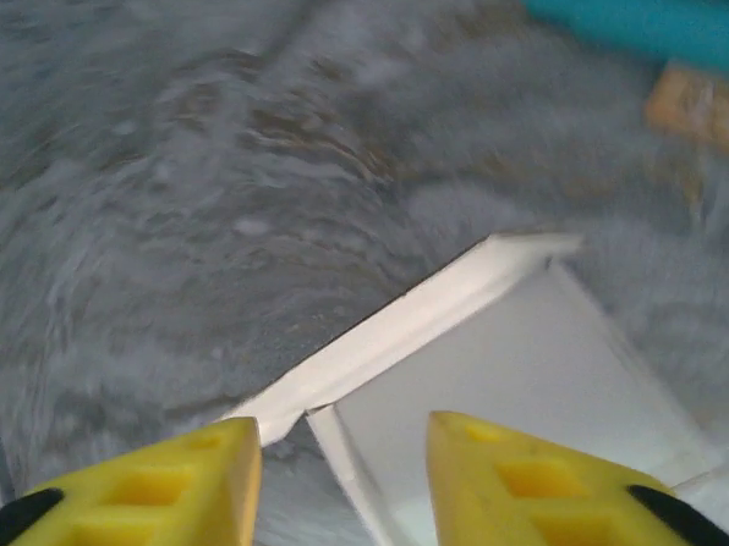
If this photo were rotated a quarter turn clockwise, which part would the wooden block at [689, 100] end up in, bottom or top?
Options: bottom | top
bottom
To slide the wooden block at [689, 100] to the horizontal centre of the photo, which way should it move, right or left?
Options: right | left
left
